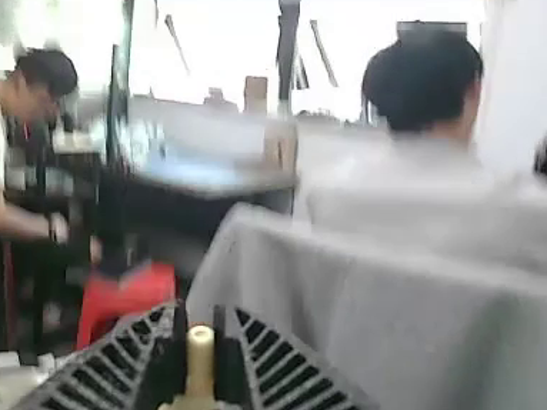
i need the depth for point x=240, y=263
The picture puts point x=240, y=263 at a depth of 83.0 cm.
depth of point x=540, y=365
From where the picture was taken, point x=540, y=365 is about 69.2 cm away.
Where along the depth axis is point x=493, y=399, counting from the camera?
The picture puts point x=493, y=399 at a depth of 70.8 cm.
